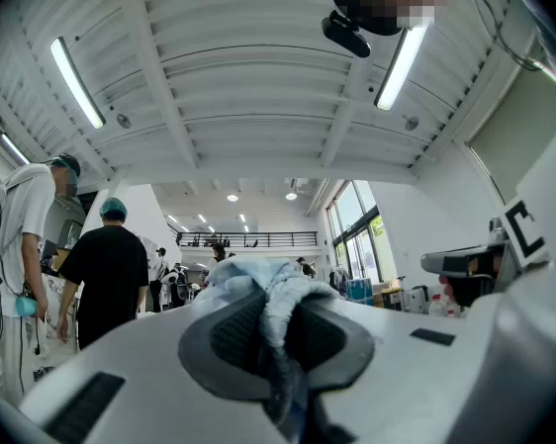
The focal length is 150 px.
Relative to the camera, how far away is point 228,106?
1357 mm

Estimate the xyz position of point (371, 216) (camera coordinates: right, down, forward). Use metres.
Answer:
(2.843, -0.163, 4.144)

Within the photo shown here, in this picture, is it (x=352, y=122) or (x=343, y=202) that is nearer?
(x=352, y=122)

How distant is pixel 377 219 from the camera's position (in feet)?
13.19

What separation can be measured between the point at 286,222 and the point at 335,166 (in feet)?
18.01

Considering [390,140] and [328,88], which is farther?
[390,140]

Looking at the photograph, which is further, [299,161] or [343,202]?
[343,202]

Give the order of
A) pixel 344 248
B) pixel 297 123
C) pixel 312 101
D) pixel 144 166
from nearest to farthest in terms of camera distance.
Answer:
pixel 312 101
pixel 297 123
pixel 144 166
pixel 344 248

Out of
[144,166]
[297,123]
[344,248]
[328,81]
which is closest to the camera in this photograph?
[328,81]

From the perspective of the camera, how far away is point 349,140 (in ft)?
6.07

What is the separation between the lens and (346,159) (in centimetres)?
218.6

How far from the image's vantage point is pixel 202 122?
1476 millimetres

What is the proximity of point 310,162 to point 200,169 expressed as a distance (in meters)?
1.64

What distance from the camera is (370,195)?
4259 mm

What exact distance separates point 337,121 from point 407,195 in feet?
7.86

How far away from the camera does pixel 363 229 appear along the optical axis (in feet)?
15.32

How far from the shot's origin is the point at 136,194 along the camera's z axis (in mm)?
2836

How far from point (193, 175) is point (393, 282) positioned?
4.77 m

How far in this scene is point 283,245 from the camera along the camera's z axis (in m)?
7.30

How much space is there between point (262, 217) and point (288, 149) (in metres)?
5.54

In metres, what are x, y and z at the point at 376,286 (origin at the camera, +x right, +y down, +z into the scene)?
(2.436, 1.606, 3.197)

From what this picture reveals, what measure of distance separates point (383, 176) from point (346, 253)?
4.16 meters

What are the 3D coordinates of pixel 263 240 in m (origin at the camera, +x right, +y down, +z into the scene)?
(-0.705, 0.932, 7.306)
